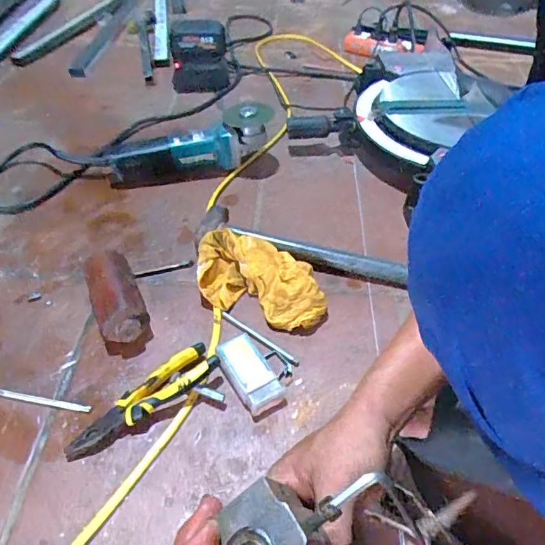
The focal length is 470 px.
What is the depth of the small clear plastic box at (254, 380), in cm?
54.1
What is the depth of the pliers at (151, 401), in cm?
51.0
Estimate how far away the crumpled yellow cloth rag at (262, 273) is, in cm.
62.8
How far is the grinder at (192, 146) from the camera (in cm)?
80.3
